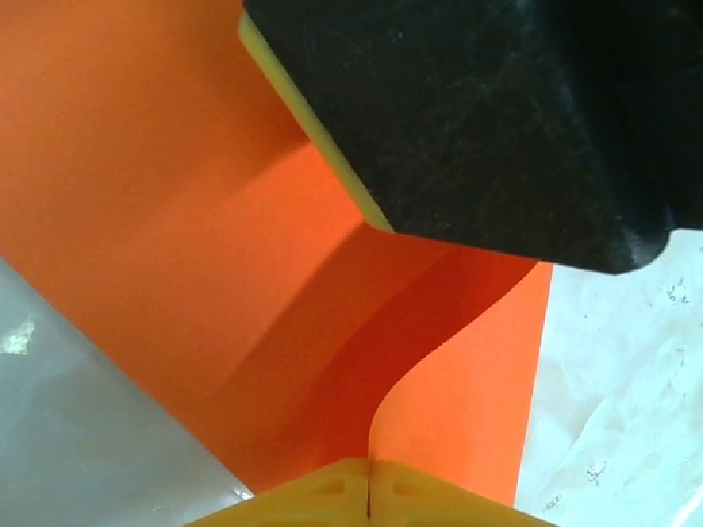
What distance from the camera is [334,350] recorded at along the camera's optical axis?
11.4 cm

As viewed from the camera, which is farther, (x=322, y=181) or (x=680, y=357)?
(x=680, y=357)

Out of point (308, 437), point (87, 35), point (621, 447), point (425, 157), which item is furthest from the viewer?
point (621, 447)

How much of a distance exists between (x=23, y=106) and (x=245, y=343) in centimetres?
5.6

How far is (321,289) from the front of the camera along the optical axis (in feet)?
0.367

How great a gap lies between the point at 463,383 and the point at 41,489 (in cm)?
8.9

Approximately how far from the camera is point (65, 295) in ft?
0.313

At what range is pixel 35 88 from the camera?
0.091m

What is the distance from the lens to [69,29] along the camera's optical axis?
0.092 m

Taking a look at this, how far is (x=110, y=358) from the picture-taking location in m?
0.099

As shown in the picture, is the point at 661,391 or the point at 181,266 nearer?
the point at 181,266

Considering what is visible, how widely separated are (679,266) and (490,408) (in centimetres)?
7.2

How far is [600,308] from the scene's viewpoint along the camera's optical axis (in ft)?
0.456

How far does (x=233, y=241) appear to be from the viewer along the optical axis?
10.4 centimetres

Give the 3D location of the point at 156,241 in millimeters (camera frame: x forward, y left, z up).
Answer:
(99, 36, 4)

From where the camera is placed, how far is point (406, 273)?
119mm

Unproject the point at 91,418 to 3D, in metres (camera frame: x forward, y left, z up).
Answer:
(0.098, 0.048, -0.029)

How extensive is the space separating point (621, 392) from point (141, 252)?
0.128 m

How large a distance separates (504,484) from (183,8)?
0.128 meters

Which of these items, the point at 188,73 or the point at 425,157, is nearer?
the point at 425,157

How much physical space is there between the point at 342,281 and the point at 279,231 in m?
0.017

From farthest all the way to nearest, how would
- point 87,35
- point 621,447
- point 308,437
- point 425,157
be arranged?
point 621,447
point 308,437
point 87,35
point 425,157

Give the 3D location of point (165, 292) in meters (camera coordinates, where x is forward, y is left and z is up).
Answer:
(0.101, 0.035, -0.006)
